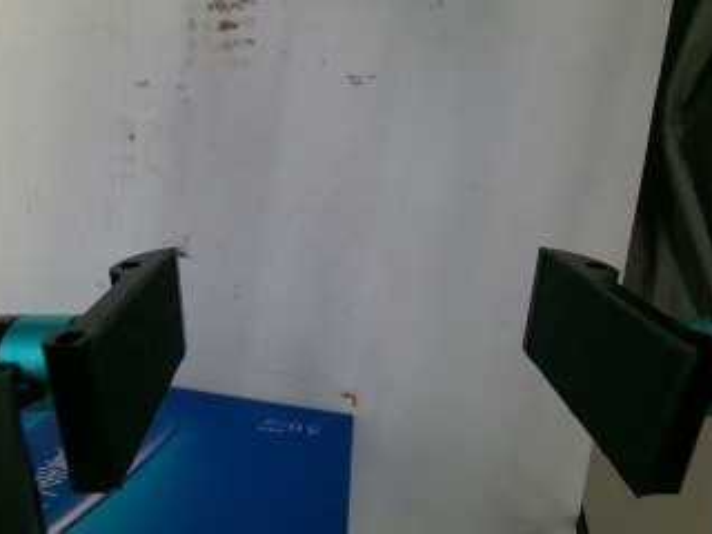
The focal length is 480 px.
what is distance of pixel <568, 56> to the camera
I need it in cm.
about 27.3cm

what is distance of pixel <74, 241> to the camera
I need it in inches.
about 11.2in

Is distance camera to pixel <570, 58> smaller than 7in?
no

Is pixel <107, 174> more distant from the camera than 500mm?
no

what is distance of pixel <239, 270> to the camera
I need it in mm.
about 286mm

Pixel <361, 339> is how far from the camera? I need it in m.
about 0.290m

